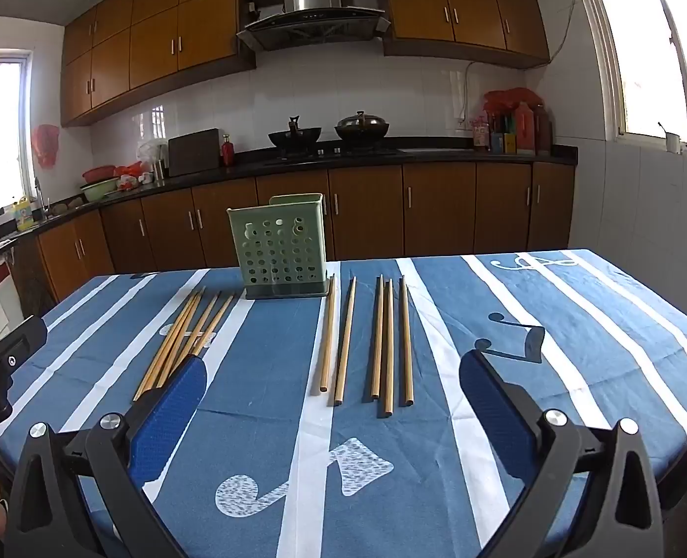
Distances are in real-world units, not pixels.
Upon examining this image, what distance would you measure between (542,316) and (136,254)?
2073 mm

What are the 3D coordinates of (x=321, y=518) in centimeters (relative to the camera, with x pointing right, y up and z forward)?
(-1.4, -16.6, 16.3)

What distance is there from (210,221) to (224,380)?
1.48m

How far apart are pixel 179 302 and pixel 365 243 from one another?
126.7 cm

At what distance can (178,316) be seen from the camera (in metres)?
0.42

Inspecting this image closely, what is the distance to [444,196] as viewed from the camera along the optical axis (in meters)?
1.53

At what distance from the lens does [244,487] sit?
18.3cm

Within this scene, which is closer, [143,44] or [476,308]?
[476,308]

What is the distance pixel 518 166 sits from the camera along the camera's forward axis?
56.62 inches

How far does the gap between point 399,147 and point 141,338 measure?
1.99 metres

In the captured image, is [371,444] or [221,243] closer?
[371,444]

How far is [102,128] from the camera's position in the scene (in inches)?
69.83

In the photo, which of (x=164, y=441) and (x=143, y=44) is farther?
(x=143, y=44)

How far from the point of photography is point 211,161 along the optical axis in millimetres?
1891

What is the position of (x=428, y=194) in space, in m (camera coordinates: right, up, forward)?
(0.451, 0.441, 1.525)

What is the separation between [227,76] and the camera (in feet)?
5.59

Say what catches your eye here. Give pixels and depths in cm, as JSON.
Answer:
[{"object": "green perforated plastic holder", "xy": [280, 248], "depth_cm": 42.6}]

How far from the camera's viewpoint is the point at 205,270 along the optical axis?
57.6cm
